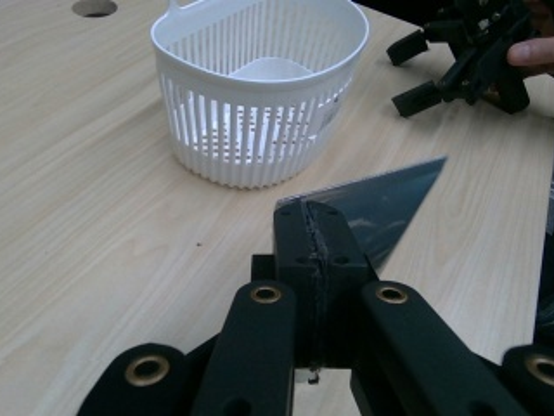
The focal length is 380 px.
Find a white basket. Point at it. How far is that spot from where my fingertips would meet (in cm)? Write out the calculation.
Where the fingertips would meet: at (303, 233), depth ≈ 11.4 cm
White basket: at (257, 56), depth ≈ 34.4 cm
Forward = object depth - fingertip depth = 34.4 - 11.4 = 23.0 cm
Right of the fingertips ≈ -2.3 cm
Down from the fingertips ≈ -14.7 cm
Total distance = √(forward² + right² + down²) = √(23.0² + (-2.3)² + (-14.7)²) = 27.4 cm
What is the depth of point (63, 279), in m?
0.23
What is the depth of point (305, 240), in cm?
9.4
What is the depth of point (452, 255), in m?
0.28
